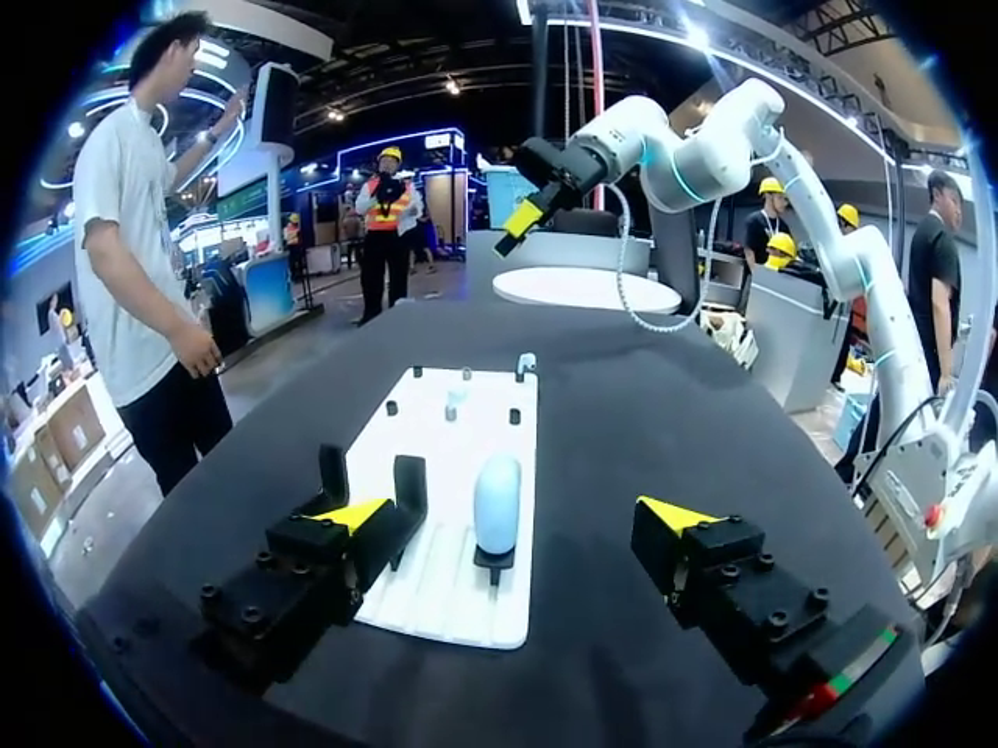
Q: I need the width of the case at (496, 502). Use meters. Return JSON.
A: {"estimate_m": 0.023}
